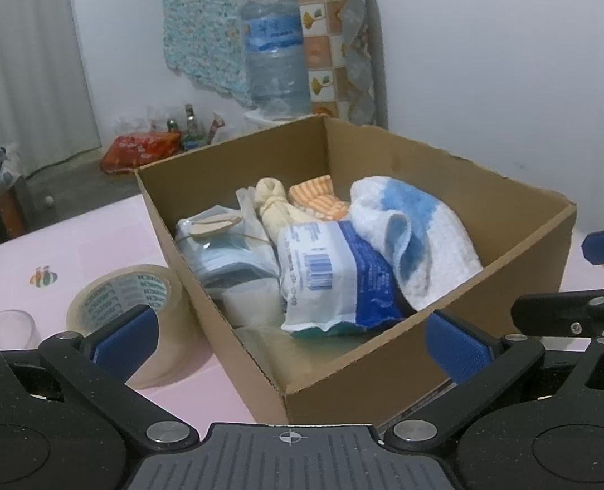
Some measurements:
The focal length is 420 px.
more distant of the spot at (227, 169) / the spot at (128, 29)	spot at (128, 29)
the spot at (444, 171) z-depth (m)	0.353
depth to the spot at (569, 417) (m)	0.061
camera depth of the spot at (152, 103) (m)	2.410
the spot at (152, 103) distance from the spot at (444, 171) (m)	2.475
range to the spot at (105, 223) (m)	0.504
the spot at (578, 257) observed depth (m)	0.310
